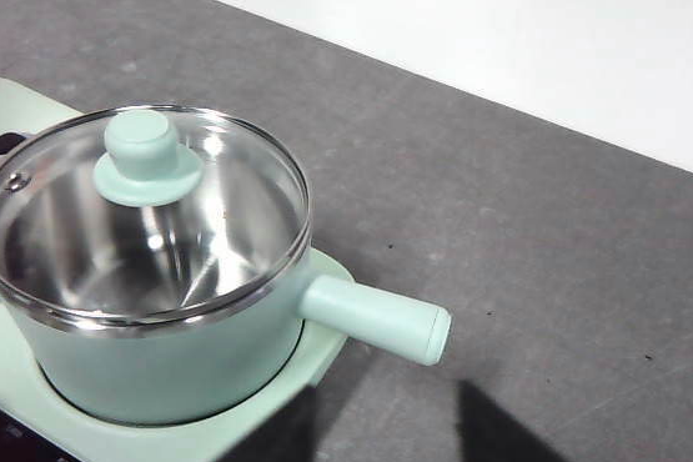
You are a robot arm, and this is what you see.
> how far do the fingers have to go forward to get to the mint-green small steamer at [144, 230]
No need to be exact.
About 17cm.
